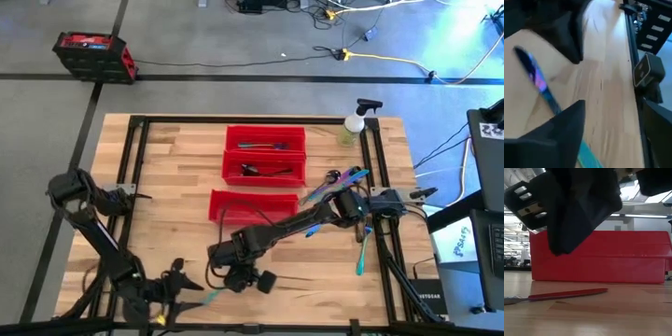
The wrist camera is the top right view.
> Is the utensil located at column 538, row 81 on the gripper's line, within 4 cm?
No
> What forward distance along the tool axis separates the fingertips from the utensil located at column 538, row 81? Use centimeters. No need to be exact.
~12 cm
